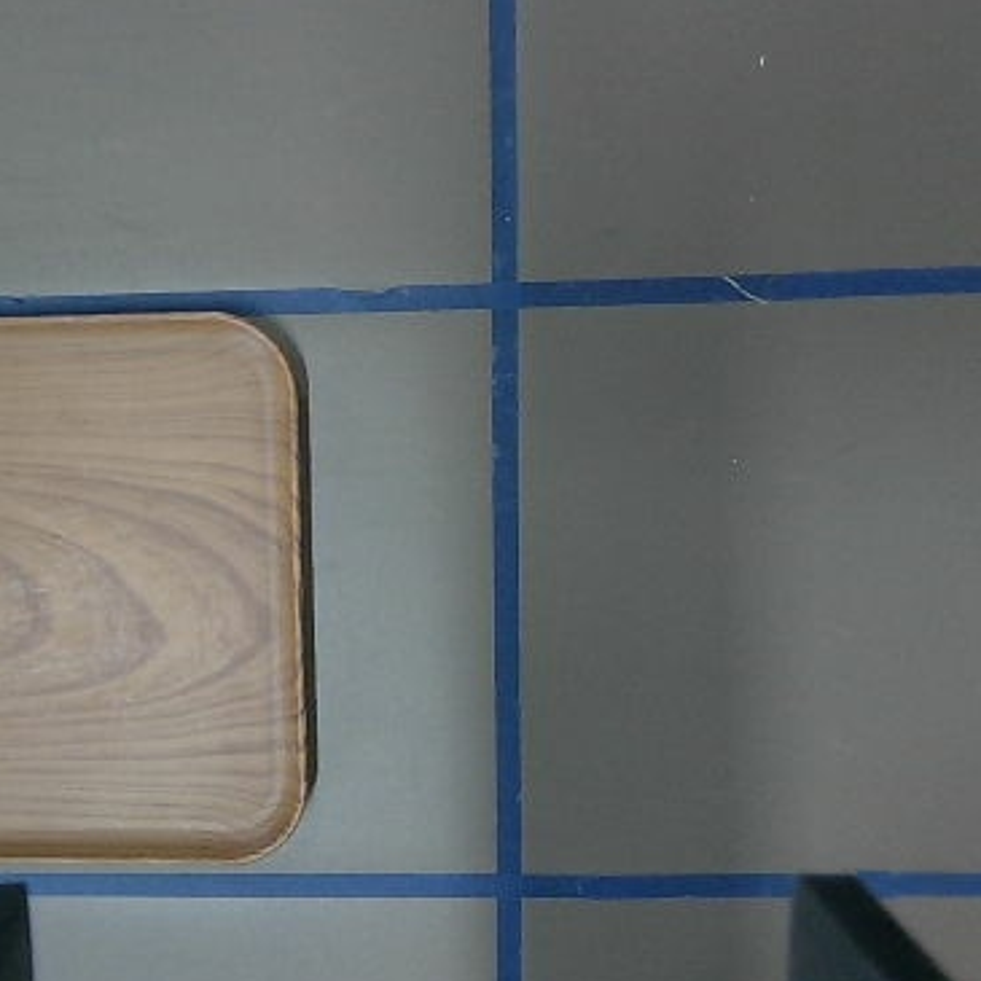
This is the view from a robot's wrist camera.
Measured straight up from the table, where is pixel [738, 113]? It's 0.0 centimetres up.
